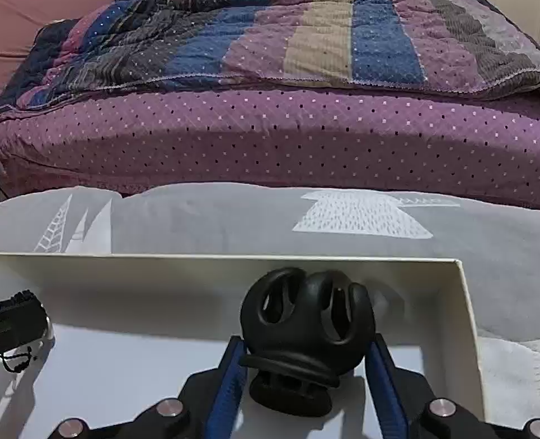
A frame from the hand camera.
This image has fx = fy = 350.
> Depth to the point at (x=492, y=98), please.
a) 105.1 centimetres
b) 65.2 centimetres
b
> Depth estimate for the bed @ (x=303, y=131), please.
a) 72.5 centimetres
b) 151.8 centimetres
a
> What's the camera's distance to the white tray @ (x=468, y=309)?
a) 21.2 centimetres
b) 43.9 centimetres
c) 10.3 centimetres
c
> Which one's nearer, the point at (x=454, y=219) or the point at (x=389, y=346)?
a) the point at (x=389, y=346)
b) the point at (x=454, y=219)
a
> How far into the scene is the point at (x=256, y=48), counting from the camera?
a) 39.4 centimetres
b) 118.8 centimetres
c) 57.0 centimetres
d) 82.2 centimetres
d
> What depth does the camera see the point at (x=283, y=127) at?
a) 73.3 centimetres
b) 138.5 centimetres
a
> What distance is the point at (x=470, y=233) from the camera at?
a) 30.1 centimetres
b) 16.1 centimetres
b
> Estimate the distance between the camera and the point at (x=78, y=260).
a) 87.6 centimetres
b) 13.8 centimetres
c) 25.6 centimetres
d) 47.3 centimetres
b
